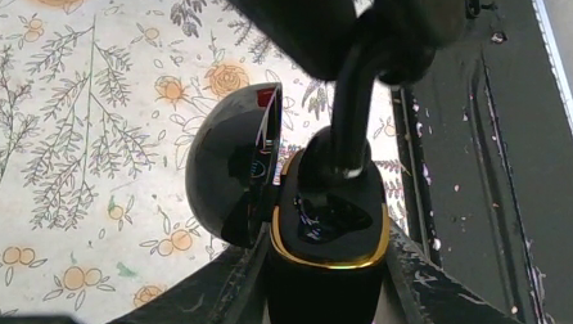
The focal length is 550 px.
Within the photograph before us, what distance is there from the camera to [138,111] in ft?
1.196

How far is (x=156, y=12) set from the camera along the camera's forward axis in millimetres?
400

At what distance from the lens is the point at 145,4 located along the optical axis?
15.82 inches

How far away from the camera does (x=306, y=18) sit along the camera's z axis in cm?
8.3

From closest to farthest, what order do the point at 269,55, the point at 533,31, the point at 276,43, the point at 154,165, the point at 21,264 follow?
the point at 276,43, the point at 21,264, the point at 154,165, the point at 269,55, the point at 533,31

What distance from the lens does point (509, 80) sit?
404 mm

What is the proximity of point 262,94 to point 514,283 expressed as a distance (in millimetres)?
276

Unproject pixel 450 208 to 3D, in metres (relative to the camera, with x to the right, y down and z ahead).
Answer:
(0.108, 0.031, 0.356)

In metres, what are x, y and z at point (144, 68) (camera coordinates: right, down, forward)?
(-0.094, -0.062, 0.378)

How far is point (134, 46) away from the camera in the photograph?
38.5 centimetres

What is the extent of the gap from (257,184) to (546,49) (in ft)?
1.293

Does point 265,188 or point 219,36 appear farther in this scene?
point 219,36

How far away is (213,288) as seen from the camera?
9.4cm

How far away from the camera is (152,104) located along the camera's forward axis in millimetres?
367

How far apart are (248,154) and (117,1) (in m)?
0.335

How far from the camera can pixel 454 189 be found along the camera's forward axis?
36.3 cm

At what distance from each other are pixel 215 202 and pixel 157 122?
27.3 cm

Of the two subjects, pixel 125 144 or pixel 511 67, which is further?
pixel 511 67

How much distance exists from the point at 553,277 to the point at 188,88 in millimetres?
267

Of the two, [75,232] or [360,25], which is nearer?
[360,25]

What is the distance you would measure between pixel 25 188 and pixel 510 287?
11.79 inches

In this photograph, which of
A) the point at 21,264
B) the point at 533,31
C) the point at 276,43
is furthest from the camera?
the point at 533,31

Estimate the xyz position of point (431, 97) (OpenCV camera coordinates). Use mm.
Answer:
(105, -47, 392)
